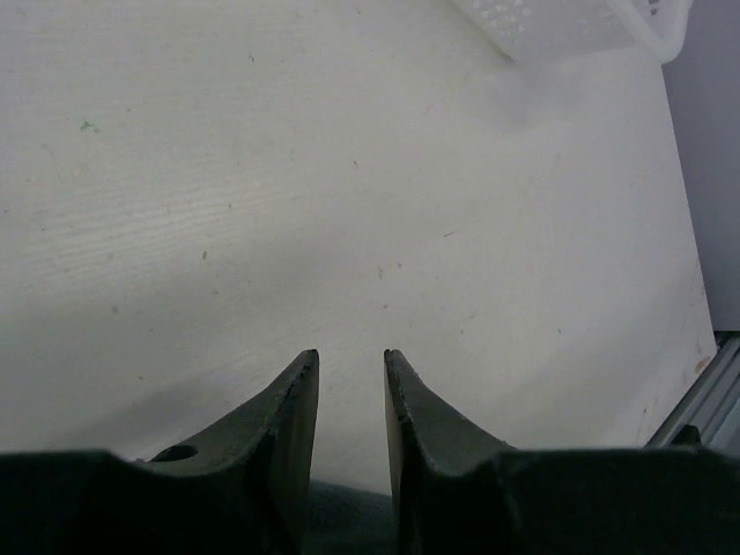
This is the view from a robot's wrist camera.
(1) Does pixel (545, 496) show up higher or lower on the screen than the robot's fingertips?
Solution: Lower.
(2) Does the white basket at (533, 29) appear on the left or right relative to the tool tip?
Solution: Right.
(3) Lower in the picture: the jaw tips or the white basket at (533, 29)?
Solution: The jaw tips.
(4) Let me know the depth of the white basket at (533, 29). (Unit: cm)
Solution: Around 29.9 cm.
